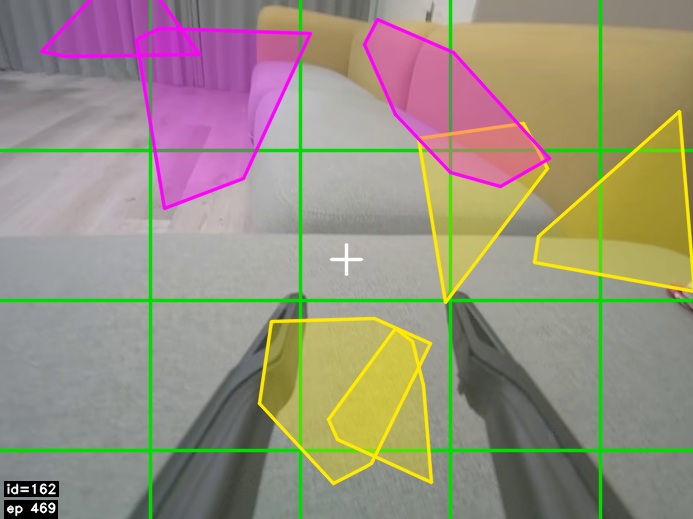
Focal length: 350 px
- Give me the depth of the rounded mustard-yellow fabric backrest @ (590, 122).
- 65.2 cm
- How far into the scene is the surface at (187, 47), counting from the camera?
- 310.7 cm
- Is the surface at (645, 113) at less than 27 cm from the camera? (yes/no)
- no
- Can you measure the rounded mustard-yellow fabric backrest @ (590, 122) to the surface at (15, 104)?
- 282.5 cm
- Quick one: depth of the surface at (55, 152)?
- 151.4 cm
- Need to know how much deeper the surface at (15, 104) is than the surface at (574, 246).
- 164.3 cm
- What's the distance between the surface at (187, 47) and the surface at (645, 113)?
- 351.4 cm
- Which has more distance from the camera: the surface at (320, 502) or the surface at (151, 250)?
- the surface at (151, 250)
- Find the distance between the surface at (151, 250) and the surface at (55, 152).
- 163.9 cm
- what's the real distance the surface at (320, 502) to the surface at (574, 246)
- 44.0 cm
